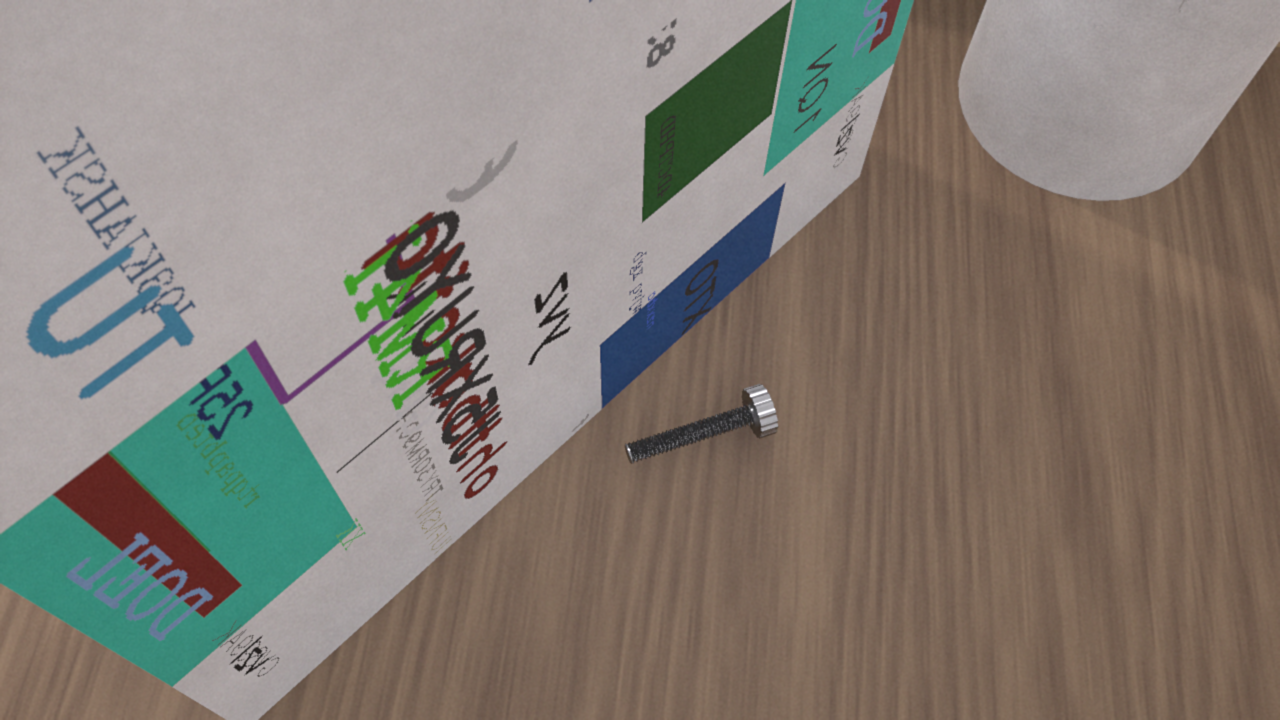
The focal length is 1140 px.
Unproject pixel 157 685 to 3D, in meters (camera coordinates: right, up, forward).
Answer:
(-0.101, -0.068, 0.238)

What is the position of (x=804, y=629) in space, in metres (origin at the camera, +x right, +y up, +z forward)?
(0.035, -0.058, 0.246)

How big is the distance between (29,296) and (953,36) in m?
0.273

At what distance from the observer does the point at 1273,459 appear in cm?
26.6

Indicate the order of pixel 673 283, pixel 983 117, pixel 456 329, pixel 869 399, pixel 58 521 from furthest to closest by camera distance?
pixel 983 117
pixel 869 399
pixel 673 283
pixel 456 329
pixel 58 521

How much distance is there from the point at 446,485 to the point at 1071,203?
0.590ft

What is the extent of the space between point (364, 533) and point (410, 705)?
0.151ft

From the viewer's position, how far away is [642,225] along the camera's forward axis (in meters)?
0.216

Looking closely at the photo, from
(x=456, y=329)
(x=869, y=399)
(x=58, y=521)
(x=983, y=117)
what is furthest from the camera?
(x=983, y=117)

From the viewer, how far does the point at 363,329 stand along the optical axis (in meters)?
0.165

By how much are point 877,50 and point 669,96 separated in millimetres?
79

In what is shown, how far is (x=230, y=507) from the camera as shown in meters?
0.170

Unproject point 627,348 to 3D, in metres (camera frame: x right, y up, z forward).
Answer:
(-0.003, 0.003, 0.254)

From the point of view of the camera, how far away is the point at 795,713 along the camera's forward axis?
0.779 ft

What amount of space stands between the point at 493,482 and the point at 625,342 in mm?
42

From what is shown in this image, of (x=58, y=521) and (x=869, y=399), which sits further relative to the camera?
(x=869, y=399)

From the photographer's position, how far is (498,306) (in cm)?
19.3

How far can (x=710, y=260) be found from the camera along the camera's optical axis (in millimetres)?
257

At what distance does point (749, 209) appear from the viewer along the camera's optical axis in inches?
10.00

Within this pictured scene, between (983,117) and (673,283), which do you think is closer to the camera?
(673,283)

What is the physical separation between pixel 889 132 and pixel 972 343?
66 millimetres

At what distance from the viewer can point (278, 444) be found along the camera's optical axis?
0.169 m

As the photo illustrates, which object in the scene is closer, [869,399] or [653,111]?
[653,111]
